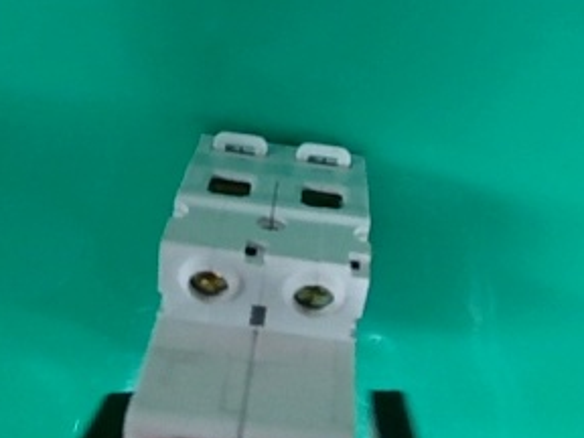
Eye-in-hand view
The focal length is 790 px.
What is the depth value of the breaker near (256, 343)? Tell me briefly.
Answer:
Looks like 0.136 metres.
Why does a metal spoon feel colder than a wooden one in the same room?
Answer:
Metal conducts heat away from your hand faster than wood does, so it feels colder even at the same temperature.
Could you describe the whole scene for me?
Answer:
A whitish two-pole circuit breaker sits against a smooth, slightly shiny green surface. Its two screw holes and the slots beyond them are in view, and its near end runs off the bottom of the picture. Blurry dark shapes, probably the gripper's fingers, show on either side of it at the bottom edge.
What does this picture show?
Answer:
It shows a pale circuit breaker on a green surface, with dark blurry gripper tips at the bottom edge.
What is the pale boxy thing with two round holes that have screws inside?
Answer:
It looks like a two-pole circuit breaker.
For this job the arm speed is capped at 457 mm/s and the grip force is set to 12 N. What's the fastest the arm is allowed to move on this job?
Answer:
The arm speed is capped at 457 mm/s.
